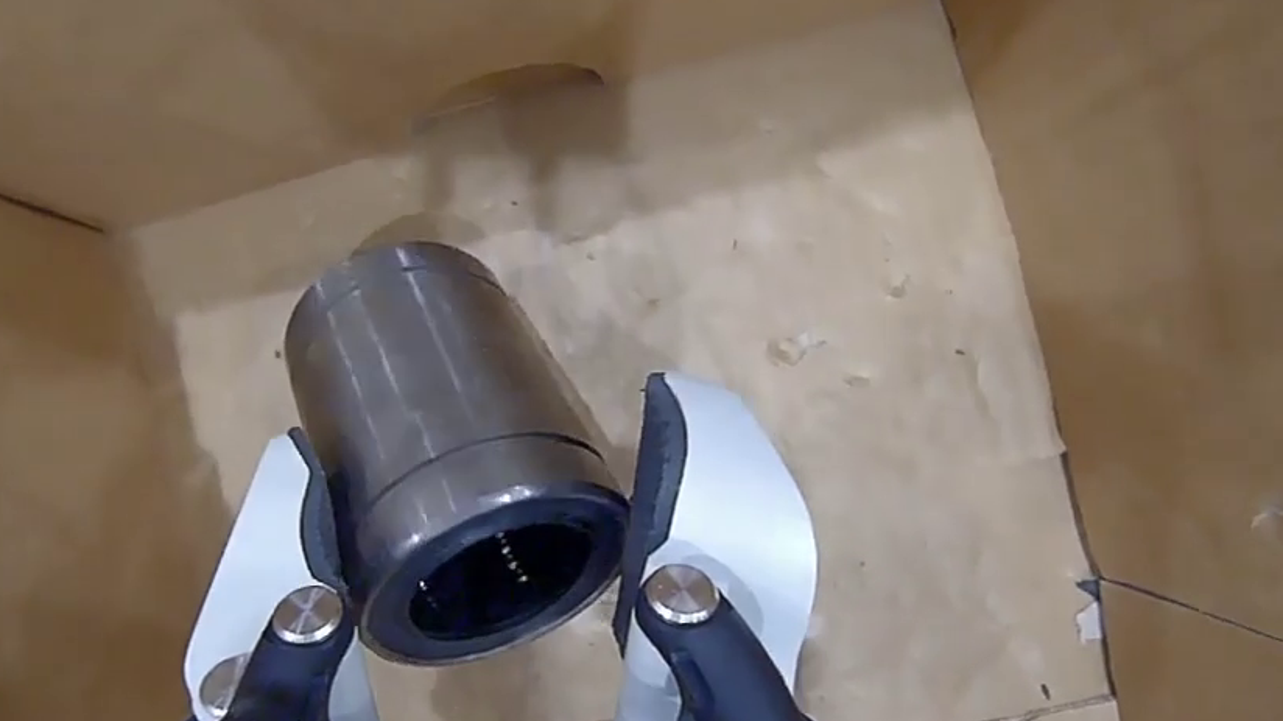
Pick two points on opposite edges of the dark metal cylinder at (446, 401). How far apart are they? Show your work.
Actual size ≈ 7.5 cm
Endpoints: (401, 243), (515, 644)
Size in the image = √((515 - 401)² + (644 - 243)²) = 417 px
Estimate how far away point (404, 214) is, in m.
0.19
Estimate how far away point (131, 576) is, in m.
0.17
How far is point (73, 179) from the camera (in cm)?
16.3
